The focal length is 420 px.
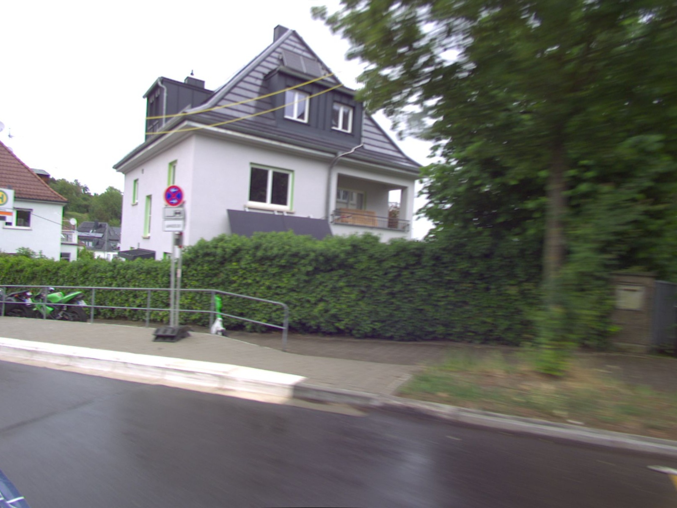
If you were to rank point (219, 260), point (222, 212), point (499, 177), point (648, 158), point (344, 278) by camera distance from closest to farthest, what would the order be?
point (648, 158) < point (499, 177) < point (344, 278) < point (219, 260) < point (222, 212)

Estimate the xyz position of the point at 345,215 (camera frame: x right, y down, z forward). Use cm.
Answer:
(26, -153, 1718)

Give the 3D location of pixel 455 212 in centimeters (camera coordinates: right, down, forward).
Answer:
(266, -92, 974)

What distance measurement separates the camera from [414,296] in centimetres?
955

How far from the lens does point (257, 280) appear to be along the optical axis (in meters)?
10.7

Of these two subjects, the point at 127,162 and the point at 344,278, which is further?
the point at 127,162

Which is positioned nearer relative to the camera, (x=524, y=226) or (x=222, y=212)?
(x=524, y=226)

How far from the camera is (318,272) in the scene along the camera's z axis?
10261 mm

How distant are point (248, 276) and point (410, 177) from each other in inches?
361

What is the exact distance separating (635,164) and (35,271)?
17.5 m

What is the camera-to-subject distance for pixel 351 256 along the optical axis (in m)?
9.92

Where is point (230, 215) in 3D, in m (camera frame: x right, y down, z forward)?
(-3.25, -1.13, 12.53)

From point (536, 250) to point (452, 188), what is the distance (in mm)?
1999

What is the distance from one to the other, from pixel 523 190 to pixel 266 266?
6.30 metres

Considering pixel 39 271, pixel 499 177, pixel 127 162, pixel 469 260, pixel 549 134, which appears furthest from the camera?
pixel 127 162

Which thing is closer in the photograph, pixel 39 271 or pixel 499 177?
pixel 499 177

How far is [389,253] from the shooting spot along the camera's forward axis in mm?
9822

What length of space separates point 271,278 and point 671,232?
827 cm

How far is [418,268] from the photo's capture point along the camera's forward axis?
959 cm

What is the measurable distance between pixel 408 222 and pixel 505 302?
907 centimetres

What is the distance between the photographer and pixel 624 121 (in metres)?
4.43

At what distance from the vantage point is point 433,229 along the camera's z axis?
39.6ft

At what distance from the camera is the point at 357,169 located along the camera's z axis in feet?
51.6
